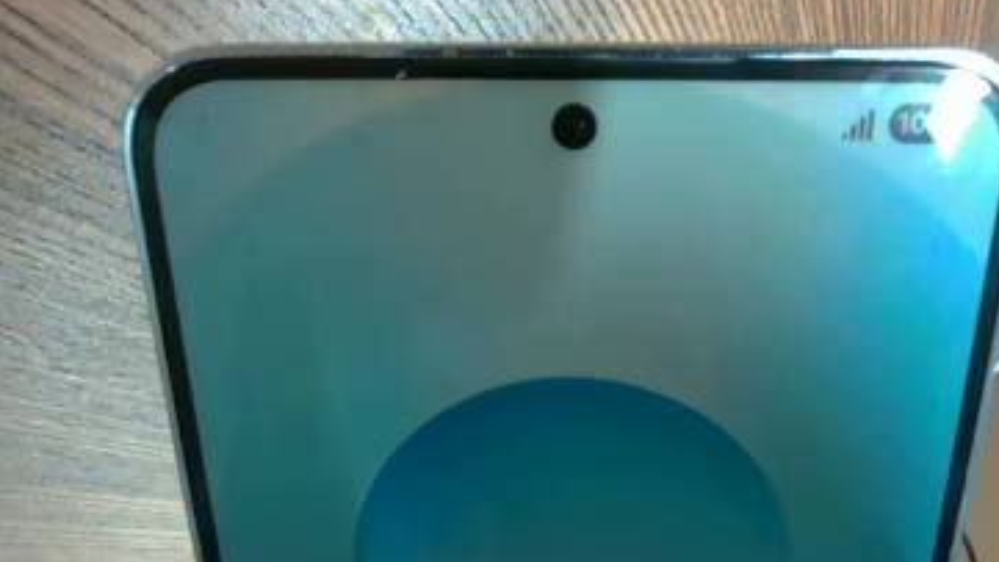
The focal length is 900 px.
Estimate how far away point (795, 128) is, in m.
0.069
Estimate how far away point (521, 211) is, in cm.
7.2
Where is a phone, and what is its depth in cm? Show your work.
Position in the image: (576, 292)
Opposite edges: (181, 462), (969, 462)
Span in pixels = 969 - 181 = 788 px
Physical span ~ 7.0 cm
Distance = focal length * physical span / span in pixels = 900 * 7.0 / 788 = 8.0 cm
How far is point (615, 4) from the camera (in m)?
0.154
